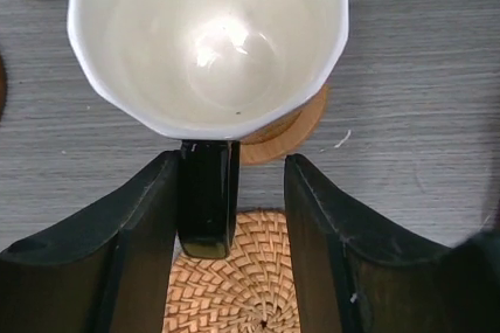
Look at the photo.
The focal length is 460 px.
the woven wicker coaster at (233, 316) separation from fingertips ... 11.5 centimetres
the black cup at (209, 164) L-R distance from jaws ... left by 0.6 centimetres
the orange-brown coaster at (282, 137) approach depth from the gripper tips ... 5.8 centimetres
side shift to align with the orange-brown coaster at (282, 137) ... right by 2.5 centimetres
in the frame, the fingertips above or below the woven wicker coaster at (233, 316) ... above
